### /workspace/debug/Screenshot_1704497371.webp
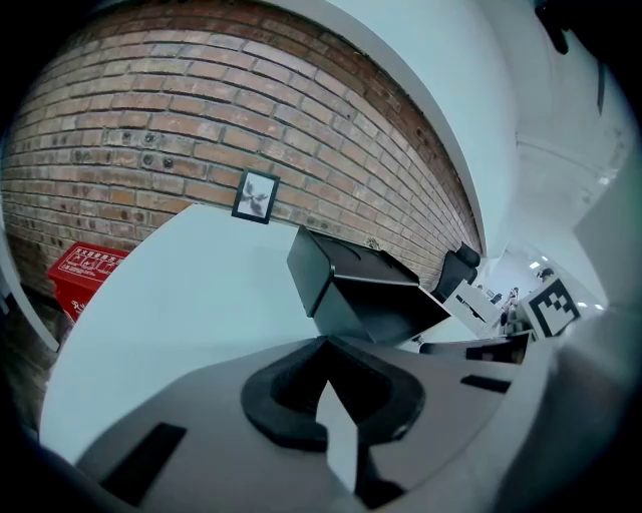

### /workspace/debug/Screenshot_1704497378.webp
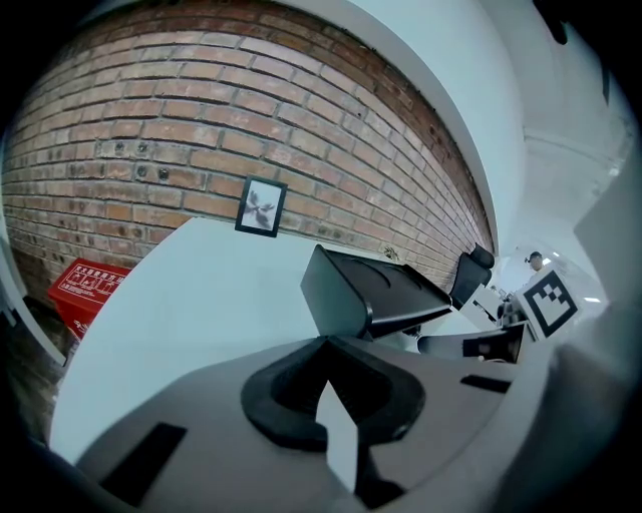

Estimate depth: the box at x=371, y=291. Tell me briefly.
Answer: Maybe 176 mm.
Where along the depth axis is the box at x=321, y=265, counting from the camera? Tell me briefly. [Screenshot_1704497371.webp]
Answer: Somewhere near 181 mm.
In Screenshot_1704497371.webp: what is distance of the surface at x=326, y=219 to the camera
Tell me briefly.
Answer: 570 mm or so.
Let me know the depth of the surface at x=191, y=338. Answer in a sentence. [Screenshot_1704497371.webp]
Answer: That's 102 mm.
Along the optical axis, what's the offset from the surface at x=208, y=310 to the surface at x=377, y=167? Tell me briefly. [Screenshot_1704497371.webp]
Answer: Approximately 397 mm.
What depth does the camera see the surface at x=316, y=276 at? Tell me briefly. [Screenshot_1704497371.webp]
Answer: Depth: 186 mm.
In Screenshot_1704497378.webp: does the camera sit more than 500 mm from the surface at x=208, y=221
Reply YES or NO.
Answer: NO
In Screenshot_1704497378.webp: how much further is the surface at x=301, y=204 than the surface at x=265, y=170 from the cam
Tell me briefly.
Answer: Around 82 mm deeper.
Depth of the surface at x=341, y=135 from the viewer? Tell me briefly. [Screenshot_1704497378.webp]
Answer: About 371 mm.
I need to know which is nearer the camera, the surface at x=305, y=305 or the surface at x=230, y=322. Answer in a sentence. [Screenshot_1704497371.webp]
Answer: It's the surface at x=230, y=322.
